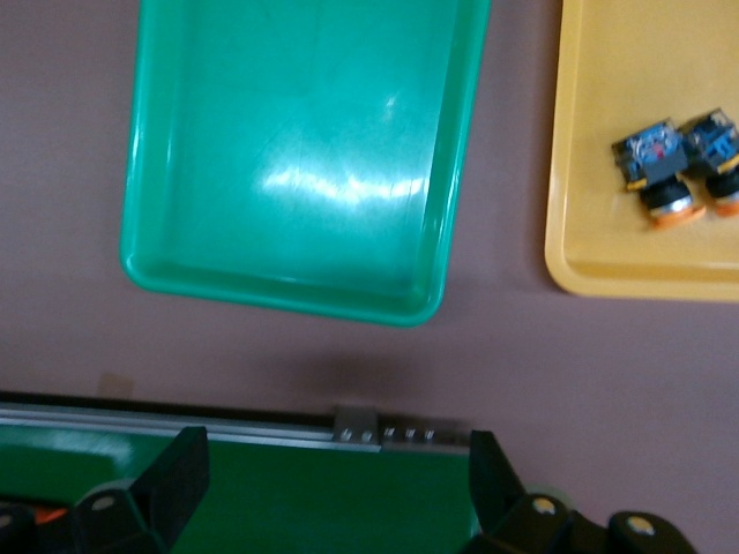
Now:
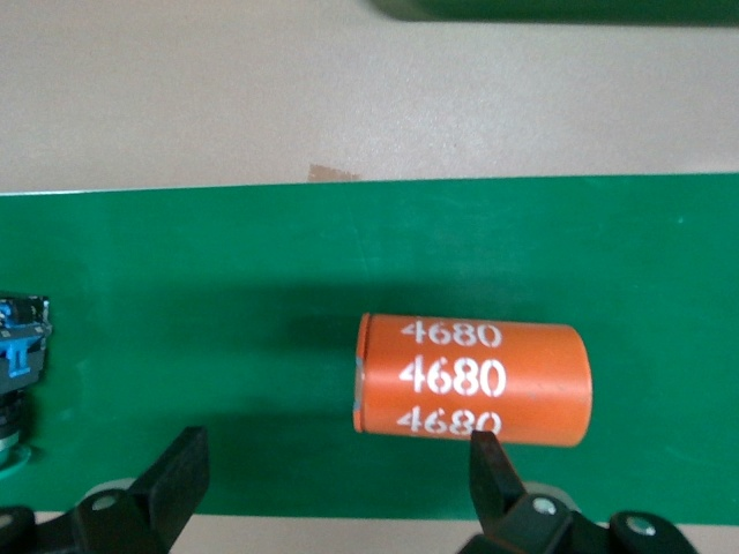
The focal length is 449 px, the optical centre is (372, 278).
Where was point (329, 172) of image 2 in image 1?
[113, 378]
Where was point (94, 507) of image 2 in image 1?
on the gripper
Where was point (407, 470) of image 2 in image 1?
out of view
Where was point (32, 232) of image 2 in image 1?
out of view
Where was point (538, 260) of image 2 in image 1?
hidden
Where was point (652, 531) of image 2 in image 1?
on the gripper
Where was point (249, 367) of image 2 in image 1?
hidden
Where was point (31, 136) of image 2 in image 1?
out of view
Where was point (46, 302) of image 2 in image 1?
out of view
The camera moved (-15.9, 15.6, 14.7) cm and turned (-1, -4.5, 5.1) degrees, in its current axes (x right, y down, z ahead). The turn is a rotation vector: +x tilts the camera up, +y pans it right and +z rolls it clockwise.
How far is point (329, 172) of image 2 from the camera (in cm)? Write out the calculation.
Match in image 1: (113, 378)
Lens distortion: small
Without the rotation = (113, 378) rotated by (1, 4.5, -5.1) degrees = (168, 386)
Parallax in y = 386 - 172 = 214 px
Pixels from centre = 386 - 278 = 108 px
Depth = (focal length * move down - pixels from centre * move ahead) / parallax = (449 * 15.6 - 108 * 14.7) / 214 = (7004.4 - 1587.6) / 214 = 5416.8 / 214 = 25.3 cm
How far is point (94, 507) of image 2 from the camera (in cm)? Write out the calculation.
Match in image 1: it moves with the camera, so can't triangulate
Depth by eye ~ 10.2 cm
